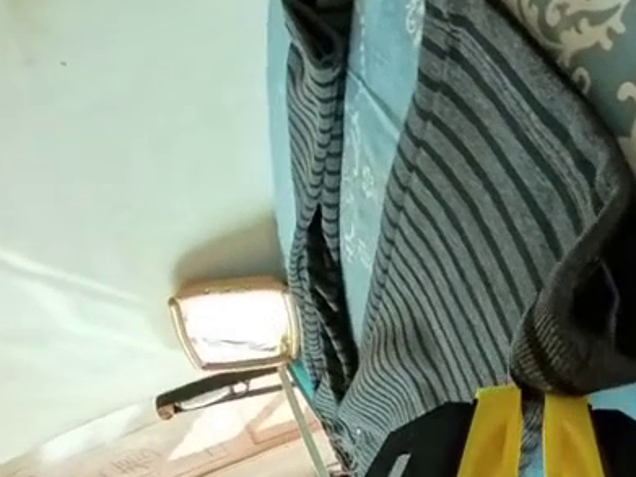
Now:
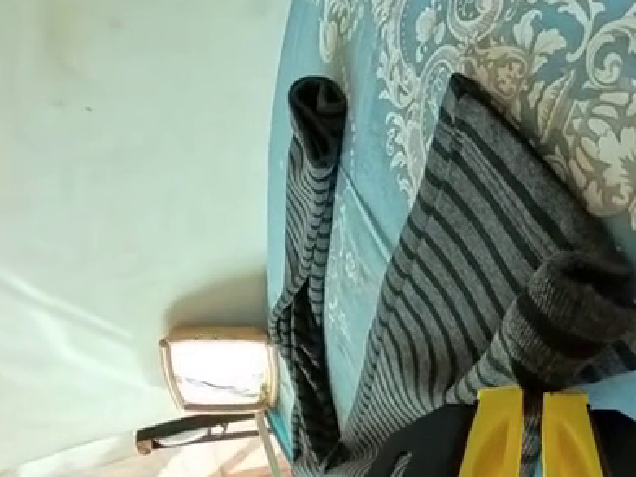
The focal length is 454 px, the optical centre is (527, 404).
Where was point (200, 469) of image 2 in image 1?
[226, 429]
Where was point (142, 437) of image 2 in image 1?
[162, 402]
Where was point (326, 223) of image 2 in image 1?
[336, 140]
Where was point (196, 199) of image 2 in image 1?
[192, 142]
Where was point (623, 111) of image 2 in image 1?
out of view
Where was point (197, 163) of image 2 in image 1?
[190, 103]
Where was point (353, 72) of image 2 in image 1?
out of view
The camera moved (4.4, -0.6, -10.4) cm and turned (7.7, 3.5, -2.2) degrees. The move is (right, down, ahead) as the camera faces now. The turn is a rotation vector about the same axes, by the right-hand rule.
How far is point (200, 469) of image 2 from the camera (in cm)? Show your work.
Match in image 1: (226, 429)
Lens distortion: too large to triangulate
Estimated depth ≈ 203.1 cm
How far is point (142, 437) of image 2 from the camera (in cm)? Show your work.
Match in image 1: (162, 402)
Lens distortion: too large to triangulate
Estimated depth ≈ 146.3 cm
